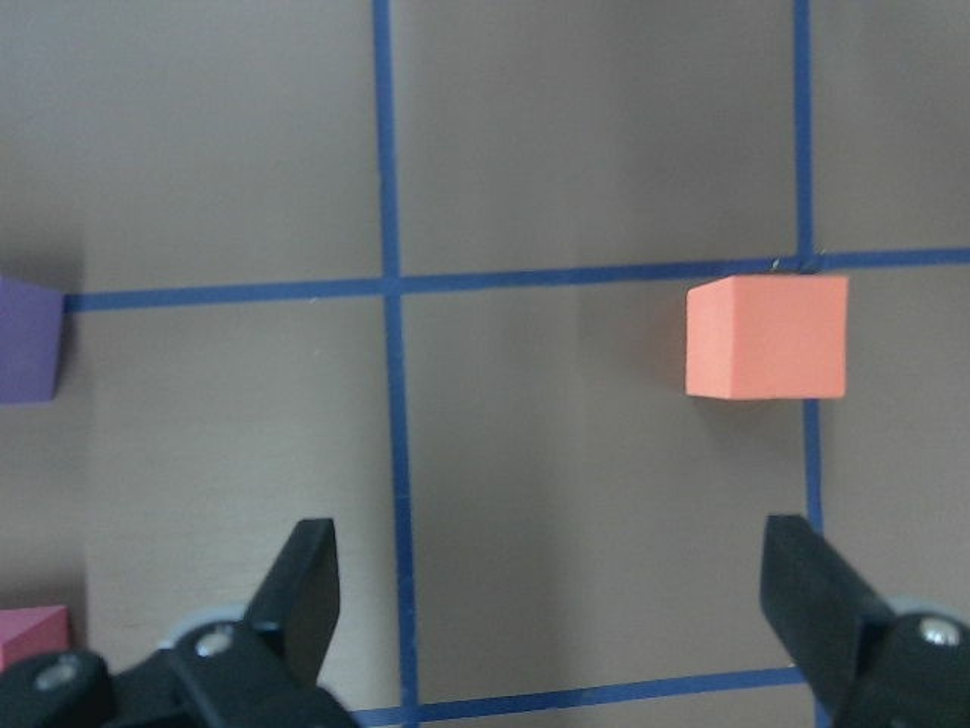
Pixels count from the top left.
To shift a zoomed-in viewing window from the orange block near (x=766, y=334) over to the pinkish-red block near (x=35, y=630), would the window move left or right?
Answer: left
Which way should the pinkish-red block near (x=35, y=630) slide to reach the nearer side edge of the photo, right or left?
Answer: left
After a 90-degree counterclockwise rotation of the image, is the purple block near (x=32, y=310) positioned below or above the orange block near (x=766, y=334)?
Answer: below
